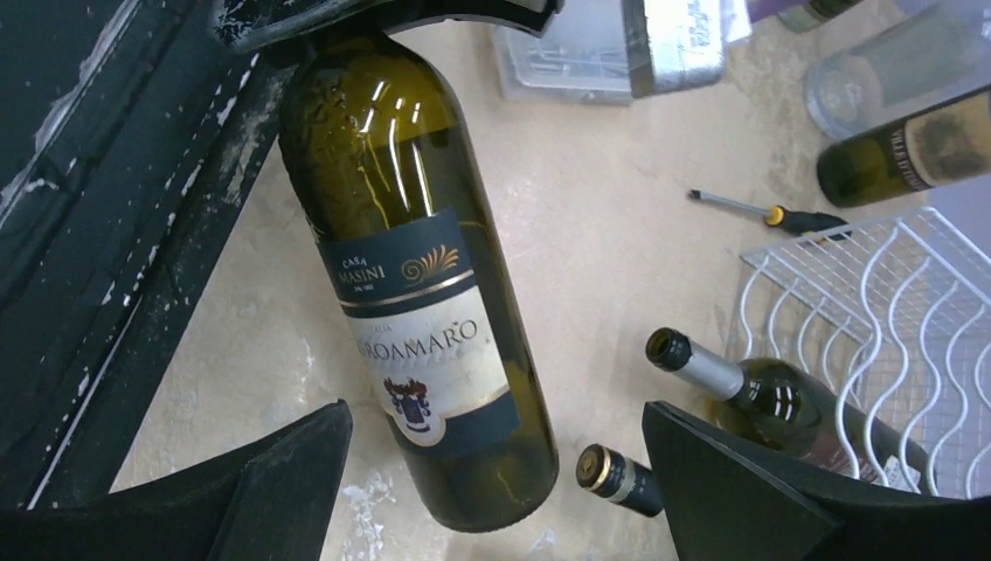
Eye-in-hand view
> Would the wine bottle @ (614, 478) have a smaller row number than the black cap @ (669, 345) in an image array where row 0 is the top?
No
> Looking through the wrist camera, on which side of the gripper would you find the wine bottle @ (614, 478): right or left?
Right
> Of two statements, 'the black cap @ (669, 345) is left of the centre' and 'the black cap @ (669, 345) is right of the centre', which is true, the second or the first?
The second
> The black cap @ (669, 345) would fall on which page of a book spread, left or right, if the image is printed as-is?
Right
